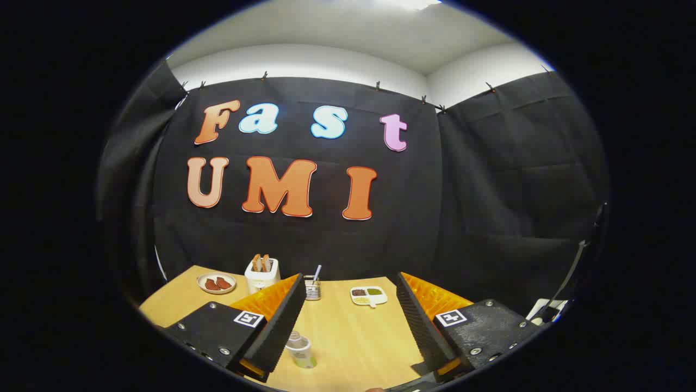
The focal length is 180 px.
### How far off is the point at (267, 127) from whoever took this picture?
about 776 millimetres

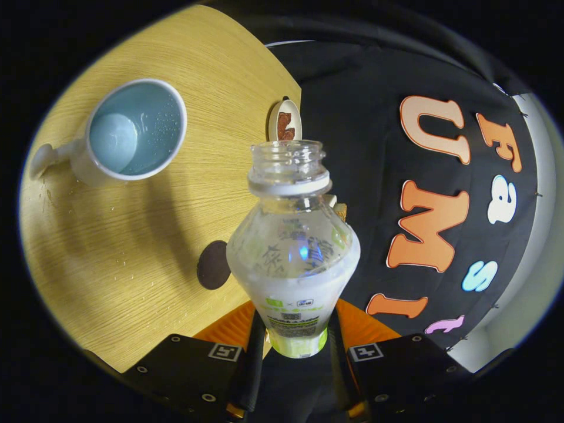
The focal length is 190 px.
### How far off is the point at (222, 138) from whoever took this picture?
about 328 millimetres

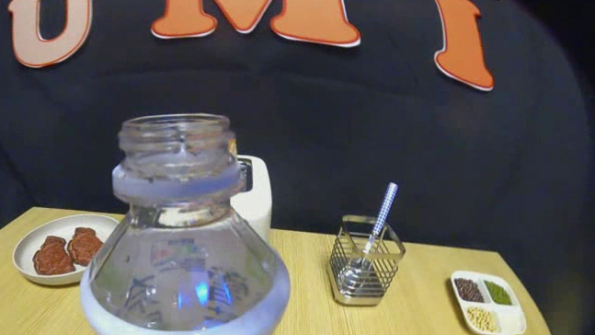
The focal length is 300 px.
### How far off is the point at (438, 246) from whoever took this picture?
about 568 millimetres

